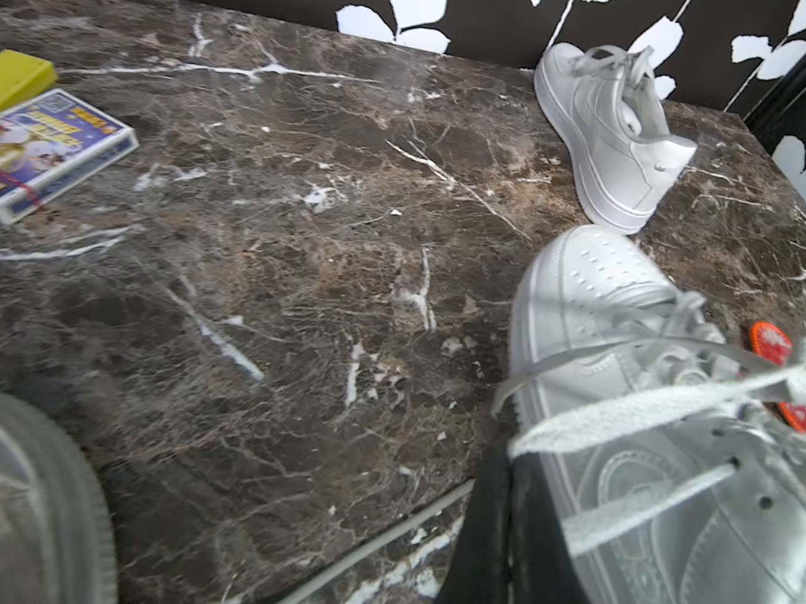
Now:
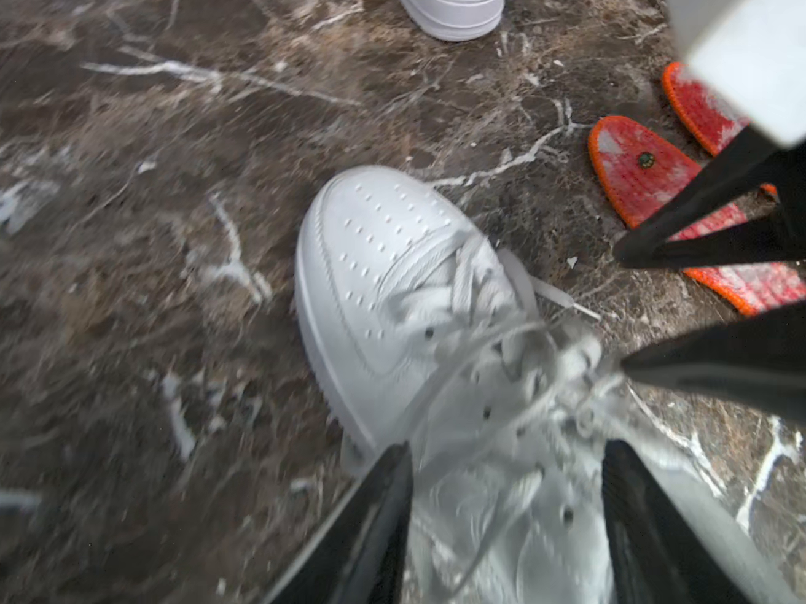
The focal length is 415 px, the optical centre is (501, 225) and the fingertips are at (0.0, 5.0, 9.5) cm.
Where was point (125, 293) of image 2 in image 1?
[355, 279]
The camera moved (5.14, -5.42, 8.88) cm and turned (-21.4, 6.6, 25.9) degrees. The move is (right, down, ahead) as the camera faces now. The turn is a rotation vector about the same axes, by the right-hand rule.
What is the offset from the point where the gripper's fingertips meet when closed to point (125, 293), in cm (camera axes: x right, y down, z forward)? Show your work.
Same point in image 1: (355, 279)
Lens distortion: small
Without the rotation = (355, 279) rotated by (21.4, -6.6, -25.9) degrees = (307, 199)
Disparity in x = 307 − 125 = 182 px
Pixels from centre = 307 − 501 = -194 px
Depth = (focal length × move right − pixels from centre × move ahead) / disparity = (415 × 5.14 − (-194) × 8.88) / 182 = (2133.1 − (-1722.72)) / 182 = 3855.82 / 182 = 21.2 cm
Right of the camera ≈ -19.3 cm
Down from the camera ≈ 3.3 cm
From the fingertips = (right, down, depth) − fingertips = (-19.3, 3.3, 21.2) − (0.0, 5.0, 9.5) = (-19.3, -1.7, 11.7) cm
Would closing now pinch that exact spot? no
